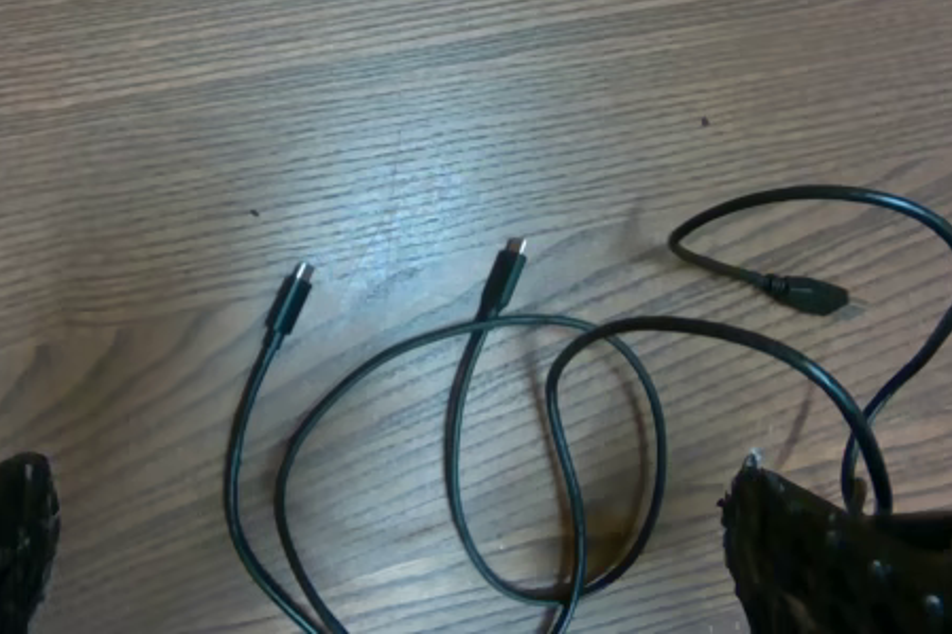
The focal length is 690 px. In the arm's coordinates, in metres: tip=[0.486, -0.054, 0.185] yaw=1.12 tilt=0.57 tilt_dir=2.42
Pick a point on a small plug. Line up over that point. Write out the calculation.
Small plug: at (804, 293)
Where the gripper would land: (321, 375)
Offset right in the image ~ 0.217 m
Offset up in the image ~ 0.036 m
Image right, in the arm's axes = (cos(yaw), sin(yaw)) = (cos(1.12), sin(1.12)) = (0.436, 0.900)
Image up, in the arm's axes = (-sin(yaw), cos(yaw)) = (-0.900, 0.436)
Move = offset right * image right + offset up * image up = 0.217 * (0.436, 0.900) + 0.036 * (-0.900, 0.436) = (0.062, 0.211) m
Goal = tip + move = (0.486, -0.054) + (0.062, 0.211) = (0.548, 0.157) m
Distance to move = sqrt(0.062**2 + 0.211**2) = 0.220 m
Lined up already (within 0.02 m)? 0.220 >= 0.02, so no
